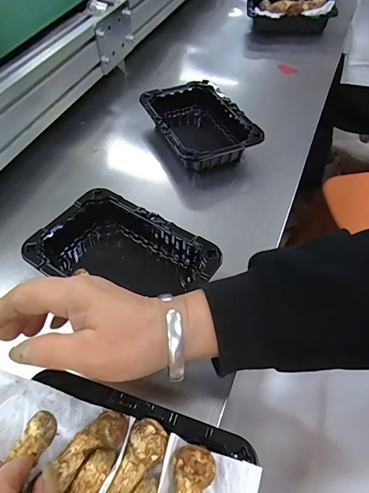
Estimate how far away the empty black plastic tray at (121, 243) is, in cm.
40.0
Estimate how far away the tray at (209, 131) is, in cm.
55.3
